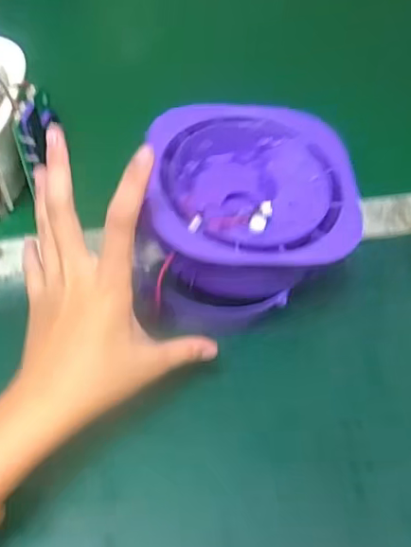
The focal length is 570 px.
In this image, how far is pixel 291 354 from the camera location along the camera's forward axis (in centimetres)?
43.7

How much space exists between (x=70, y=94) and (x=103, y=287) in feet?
1.733

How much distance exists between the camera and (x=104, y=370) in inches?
12.21

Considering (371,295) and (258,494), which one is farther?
(371,295)

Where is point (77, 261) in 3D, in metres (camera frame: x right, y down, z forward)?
(-0.075, -0.006, 0.326)

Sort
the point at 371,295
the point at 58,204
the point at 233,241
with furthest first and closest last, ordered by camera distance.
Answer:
the point at 371,295 → the point at 233,241 → the point at 58,204

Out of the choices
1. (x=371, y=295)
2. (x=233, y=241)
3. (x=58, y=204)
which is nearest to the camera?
(x=58, y=204)

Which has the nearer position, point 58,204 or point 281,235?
point 58,204

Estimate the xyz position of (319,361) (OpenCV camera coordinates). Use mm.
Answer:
(83, 67, 436)

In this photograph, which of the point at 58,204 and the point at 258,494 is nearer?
the point at 58,204

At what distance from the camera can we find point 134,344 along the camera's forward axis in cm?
32.9

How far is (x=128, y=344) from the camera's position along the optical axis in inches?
12.78

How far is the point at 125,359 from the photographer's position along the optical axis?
32.0cm

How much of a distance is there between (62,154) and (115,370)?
13.0cm

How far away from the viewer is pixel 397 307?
0.464 metres

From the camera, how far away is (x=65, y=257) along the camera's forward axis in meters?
0.327

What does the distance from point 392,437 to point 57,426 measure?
0.235 metres

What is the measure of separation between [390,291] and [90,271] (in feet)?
0.839

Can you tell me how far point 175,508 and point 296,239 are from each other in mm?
189

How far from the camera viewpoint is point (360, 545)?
1.190ft

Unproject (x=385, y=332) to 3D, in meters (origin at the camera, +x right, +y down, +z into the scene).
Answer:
(0.136, 0.047, 0.455)

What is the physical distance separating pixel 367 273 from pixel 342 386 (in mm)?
101

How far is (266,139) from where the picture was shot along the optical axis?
1.397 ft
